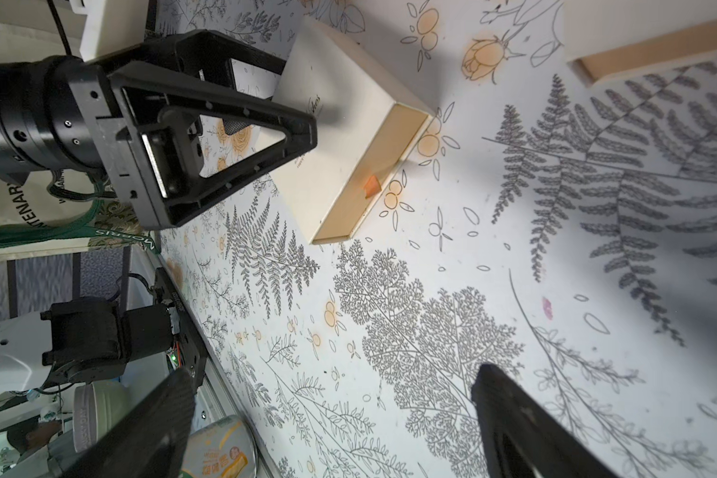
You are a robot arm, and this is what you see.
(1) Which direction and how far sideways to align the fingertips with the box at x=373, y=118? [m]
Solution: 0.018 metres to the right, roughly.
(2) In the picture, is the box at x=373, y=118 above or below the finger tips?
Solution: In the picture, the box at x=373, y=118 is above the finger tips.
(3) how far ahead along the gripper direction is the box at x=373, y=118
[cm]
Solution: Roughly 8.8 centimetres ahead of the tips.
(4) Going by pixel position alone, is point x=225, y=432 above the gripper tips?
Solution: No.
